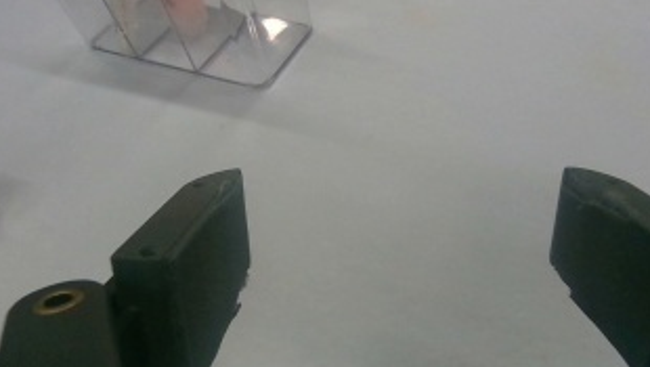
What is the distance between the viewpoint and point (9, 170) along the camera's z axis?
0.762ft

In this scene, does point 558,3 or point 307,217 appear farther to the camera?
point 558,3

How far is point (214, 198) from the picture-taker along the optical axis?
8.9cm

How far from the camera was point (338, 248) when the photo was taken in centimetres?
17.9

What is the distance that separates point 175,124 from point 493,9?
186 mm

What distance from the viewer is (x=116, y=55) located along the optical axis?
280 mm

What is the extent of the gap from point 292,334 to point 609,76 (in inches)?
7.51

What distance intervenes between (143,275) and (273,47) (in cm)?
18.6

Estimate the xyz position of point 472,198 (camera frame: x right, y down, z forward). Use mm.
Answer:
(61, 6, 183)

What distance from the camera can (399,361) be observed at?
0.15m

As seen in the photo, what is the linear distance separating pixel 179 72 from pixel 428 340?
0.643ft

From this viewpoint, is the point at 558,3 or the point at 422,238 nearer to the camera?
the point at 422,238

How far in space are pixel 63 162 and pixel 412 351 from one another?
0.19 m

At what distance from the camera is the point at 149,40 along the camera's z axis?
25.4 cm

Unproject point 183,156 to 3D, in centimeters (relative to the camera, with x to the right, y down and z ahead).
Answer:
(-6.6, -1.2, 22.2)

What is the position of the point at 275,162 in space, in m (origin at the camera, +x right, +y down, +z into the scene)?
(-0.022, -0.009, 0.211)

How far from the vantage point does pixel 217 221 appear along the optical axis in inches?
3.41

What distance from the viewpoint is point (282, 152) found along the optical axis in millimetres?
214

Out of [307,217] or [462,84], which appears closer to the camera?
[307,217]

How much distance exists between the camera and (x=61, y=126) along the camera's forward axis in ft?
0.81

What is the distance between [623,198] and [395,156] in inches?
4.98

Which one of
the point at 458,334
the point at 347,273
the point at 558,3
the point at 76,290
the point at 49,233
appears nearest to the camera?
the point at 76,290

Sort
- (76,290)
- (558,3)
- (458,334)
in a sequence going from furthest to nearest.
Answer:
(558,3) > (458,334) > (76,290)
